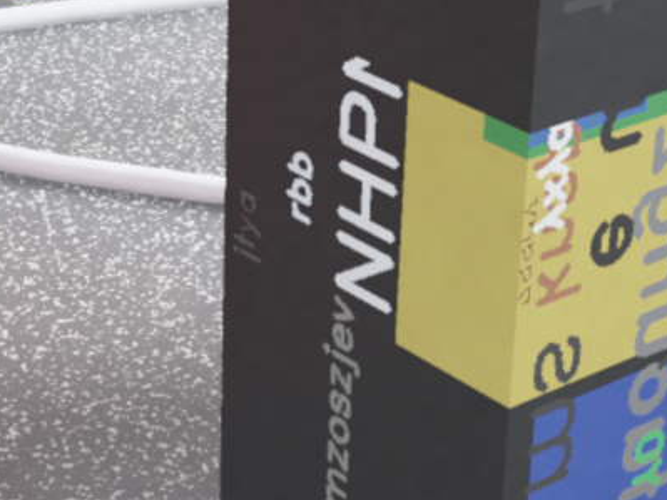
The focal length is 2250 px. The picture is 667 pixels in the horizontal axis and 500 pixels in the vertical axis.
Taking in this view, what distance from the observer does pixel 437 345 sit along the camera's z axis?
31.2 centimetres

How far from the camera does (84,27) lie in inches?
22.99

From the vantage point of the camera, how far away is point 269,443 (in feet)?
1.151

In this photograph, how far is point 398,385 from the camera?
0.321 meters

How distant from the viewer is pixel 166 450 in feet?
1.291

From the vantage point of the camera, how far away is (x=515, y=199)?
0.292 m

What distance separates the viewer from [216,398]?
41.1 centimetres

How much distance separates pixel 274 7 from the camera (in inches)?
12.63
